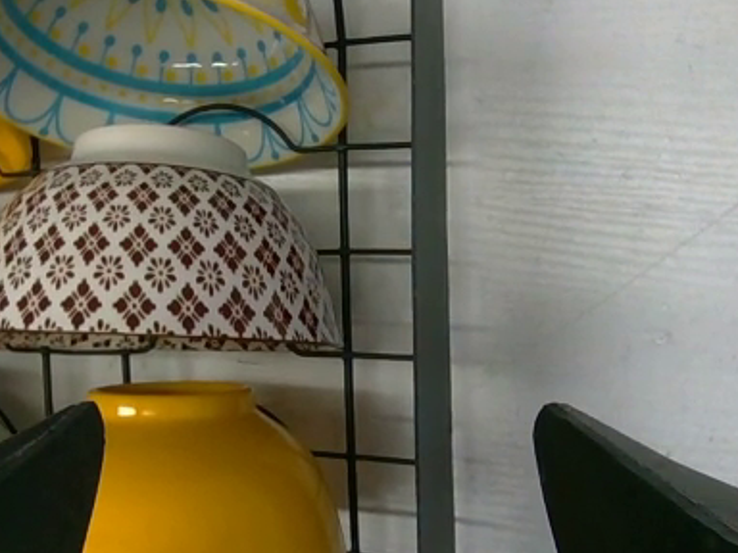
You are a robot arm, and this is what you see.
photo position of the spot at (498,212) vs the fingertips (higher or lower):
higher
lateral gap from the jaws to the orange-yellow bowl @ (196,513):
32 mm left
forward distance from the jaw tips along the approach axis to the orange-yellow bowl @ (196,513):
7 mm
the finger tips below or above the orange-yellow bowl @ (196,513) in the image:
above
